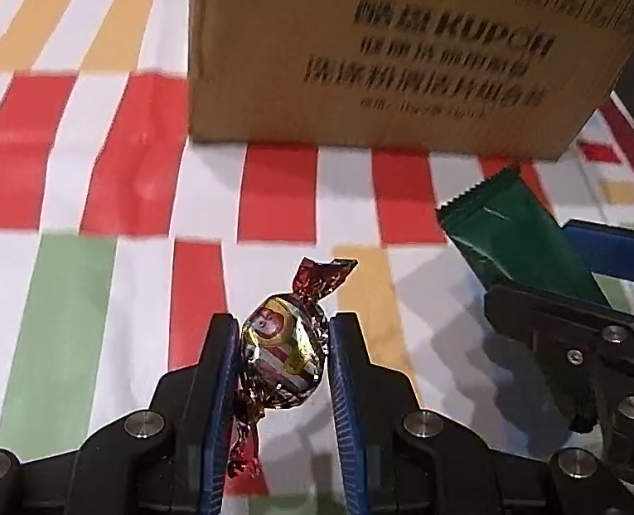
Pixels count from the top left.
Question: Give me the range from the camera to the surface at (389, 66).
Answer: 22.1 cm

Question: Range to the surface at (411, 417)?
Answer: 8.3 cm

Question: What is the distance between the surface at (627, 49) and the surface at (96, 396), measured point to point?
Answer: 30.2 cm

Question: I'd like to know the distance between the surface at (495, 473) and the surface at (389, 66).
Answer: 19.3 cm

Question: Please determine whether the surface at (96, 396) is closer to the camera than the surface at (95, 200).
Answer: Yes

